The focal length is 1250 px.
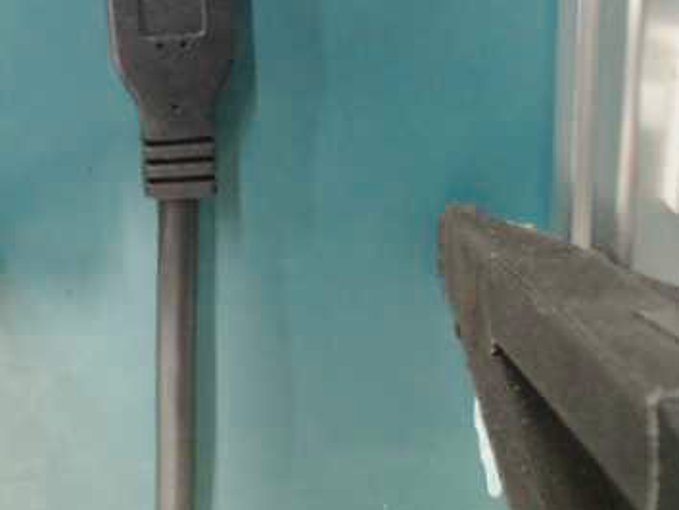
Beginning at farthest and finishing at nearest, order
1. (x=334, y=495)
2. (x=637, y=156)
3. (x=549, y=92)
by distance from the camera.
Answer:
(x=334, y=495) → (x=549, y=92) → (x=637, y=156)

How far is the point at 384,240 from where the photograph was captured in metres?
0.17

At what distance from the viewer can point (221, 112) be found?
15.9cm

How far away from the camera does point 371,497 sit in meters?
0.18

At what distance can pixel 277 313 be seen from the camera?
6.71 inches

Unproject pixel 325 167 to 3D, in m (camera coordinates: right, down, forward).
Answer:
(-0.002, -0.011, 0.163)

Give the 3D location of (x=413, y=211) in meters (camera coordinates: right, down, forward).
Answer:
(0.010, -0.006, 0.167)

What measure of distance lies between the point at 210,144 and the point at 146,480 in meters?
0.05

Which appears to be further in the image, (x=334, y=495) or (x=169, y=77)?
(x=334, y=495)

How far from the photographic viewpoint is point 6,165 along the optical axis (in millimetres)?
159

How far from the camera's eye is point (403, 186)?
16.5 centimetres

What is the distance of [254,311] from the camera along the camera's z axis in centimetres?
17.0

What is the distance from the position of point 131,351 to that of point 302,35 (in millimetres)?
50

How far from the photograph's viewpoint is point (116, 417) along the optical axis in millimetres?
174

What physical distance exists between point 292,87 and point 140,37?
2.2 cm

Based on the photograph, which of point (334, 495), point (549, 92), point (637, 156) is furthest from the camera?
point (334, 495)

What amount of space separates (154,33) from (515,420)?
0.06m

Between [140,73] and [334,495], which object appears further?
[334,495]

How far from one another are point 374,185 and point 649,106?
40 millimetres

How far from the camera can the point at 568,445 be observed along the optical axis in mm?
129

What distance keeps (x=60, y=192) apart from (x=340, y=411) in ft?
0.16

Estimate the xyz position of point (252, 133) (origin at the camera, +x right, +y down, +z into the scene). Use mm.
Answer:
(-11, -16, 160)
